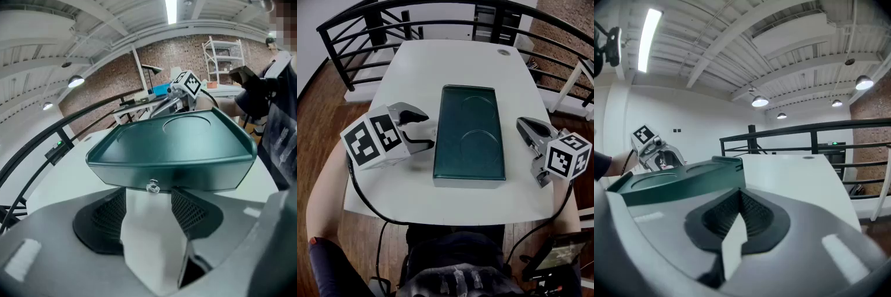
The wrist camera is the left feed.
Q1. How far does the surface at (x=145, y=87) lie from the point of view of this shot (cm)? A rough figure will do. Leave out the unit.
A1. 287

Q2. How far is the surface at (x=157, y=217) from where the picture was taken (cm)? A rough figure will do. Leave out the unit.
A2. 10

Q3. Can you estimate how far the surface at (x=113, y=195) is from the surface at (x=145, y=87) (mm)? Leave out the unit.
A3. 3602

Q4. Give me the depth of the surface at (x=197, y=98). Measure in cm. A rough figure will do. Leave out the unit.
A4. 27

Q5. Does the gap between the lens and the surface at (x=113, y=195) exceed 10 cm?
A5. No.

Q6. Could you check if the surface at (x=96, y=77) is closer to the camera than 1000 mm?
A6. No.

